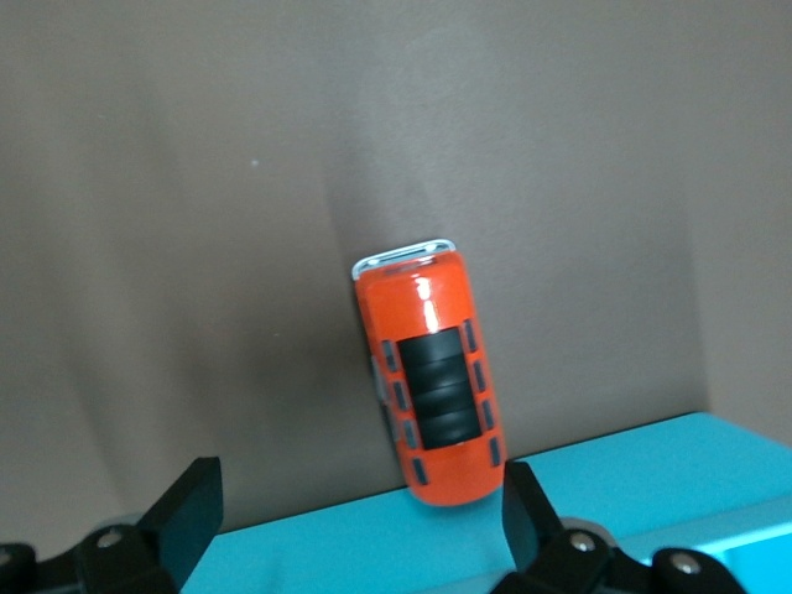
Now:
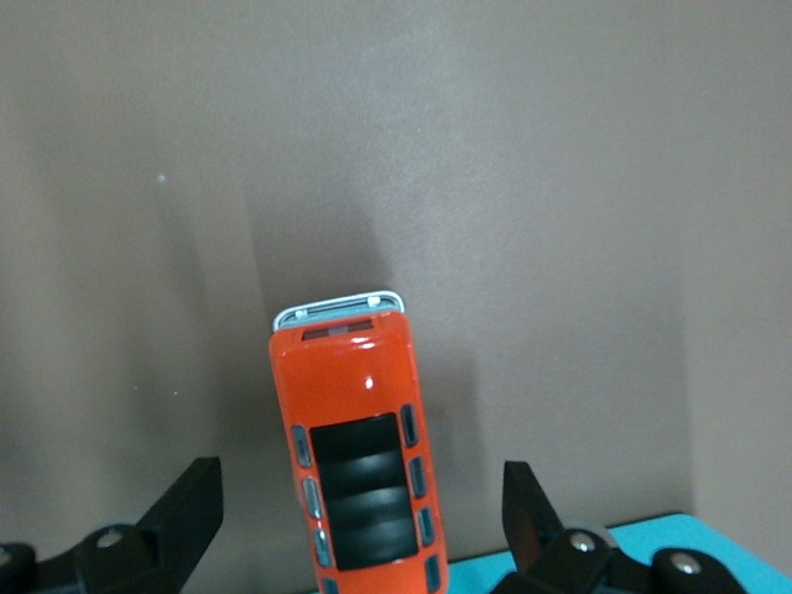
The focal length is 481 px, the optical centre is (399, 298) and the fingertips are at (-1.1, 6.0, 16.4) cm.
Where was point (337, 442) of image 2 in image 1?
[416, 351]
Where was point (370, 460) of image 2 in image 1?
[441, 364]
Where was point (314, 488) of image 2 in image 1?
[402, 387]
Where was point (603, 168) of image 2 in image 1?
[613, 123]
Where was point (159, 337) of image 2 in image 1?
[260, 291]
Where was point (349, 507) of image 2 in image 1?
[427, 401]
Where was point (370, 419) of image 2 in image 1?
[440, 332]
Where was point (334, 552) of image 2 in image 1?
[420, 435]
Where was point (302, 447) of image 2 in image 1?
[390, 356]
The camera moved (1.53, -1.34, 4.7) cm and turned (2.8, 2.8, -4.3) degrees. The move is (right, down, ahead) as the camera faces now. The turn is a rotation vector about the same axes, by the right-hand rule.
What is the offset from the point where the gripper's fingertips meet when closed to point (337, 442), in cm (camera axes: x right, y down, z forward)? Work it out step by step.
Same point in image 1: (416, 351)
Lens distortion: small
With the camera's turn undone = (416, 351) rotated by (-2.8, -2.8, 4.3) degrees = (388, 375)
Parallax in y = 375 - 442 = -67 px
Pixels from centre = 375 - 298 = 77 px
Depth = (focal length * move down - pixels from centre * move ahead) / parallax = (481 * (-1.34) - 77 * 4.7) / (-67) = (-644.54 - 361.9) / (-67) = -1006.44 / (-67) = 15.0 cm
Right of the camera = (x - centre x) * depth / focal length = (337 - 399) * 15.0 / 481 = -1.9 cm
Down from the camera = (y - centre y) * depth / focal length = (442 - 298) * 15.0 / 481 = 4.5 cm
Offset = (right, down, depth) - fingertips = (-1.9, 4.5, 15.0) - (-1.1, 6.0, 16.4) = (-0.8, -1.5, -1.4) cm
Between the fingers? maybe
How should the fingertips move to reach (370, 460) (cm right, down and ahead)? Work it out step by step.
Same point in image 1: (441, 364)
Lens distortion: small
With the camera's turn undone = (441, 364) rotated by (-2.8, -2.8, 4.3) degrees = (412, 390)
Parallax in y = 390 - 460 = -70 px
Pixels from centre = 390 - 298 = 92 px
Depth = (focal length * move down - pixels from centre * move ahead) / parallax = (481 * (-1.34) - 92 * 4.7) / (-70) = (-644.54 - 432.4) / (-70) = -1076.94 / (-70) = 15.4 cm
Right of the camera = (x - centre x) * depth / focal length = (370 - 399) * 15.4 / 481 = -0.9 cm
Down from the camera = (y - centre y) * depth / focal length = (460 - 298) * 15.4 / 481 = 5.2 cm
Offset = (right, down, depth) - fingertips = (-0.9, 5.2, 15.4) - (-1.1, 6.0, 16.4) = (0.2, -0.8, -1.0) cm
Between the fingers? yes
